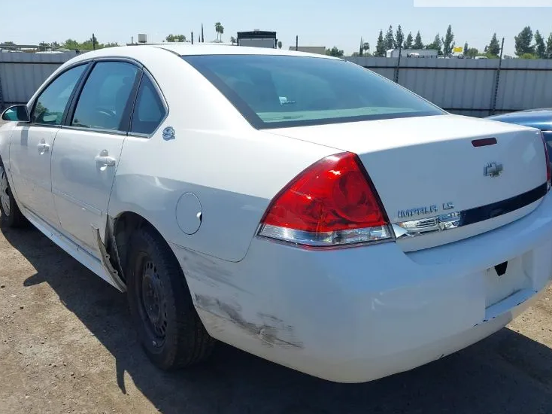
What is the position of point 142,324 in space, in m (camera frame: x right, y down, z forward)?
(-0.71, 0.63, 2.70)

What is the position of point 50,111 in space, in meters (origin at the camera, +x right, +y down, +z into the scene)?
(-1.67, -0.71, 3.71)

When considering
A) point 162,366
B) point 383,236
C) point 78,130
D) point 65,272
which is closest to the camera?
point 383,236

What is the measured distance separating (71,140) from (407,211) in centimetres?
223

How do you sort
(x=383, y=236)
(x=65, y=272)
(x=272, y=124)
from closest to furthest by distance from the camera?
1. (x=383, y=236)
2. (x=272, y=124)
3. (x=65, y=272)

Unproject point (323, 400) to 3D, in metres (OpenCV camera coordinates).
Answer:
(0.23, 0.92, 2.39)

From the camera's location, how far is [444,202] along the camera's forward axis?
1.90m

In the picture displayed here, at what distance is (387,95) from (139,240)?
5.12 ft

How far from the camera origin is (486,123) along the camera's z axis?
2420mm

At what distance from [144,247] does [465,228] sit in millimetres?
1465

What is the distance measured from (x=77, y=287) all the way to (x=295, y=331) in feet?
7.84

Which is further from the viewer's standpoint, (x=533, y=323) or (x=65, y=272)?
(x=65, y=272)

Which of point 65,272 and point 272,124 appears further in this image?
point 65,272

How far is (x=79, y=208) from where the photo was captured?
2981 millimetres

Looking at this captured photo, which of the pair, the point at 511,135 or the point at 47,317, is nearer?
the point at 511,135

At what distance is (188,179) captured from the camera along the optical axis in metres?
2.11

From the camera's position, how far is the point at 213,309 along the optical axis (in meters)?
2.07

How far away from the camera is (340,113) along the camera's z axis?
2432mm

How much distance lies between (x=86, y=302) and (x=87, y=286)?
0.93 feet

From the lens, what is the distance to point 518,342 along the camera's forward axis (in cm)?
292

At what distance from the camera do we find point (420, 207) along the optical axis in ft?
6.03

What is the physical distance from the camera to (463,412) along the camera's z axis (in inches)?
91.3

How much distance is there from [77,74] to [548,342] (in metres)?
3.45
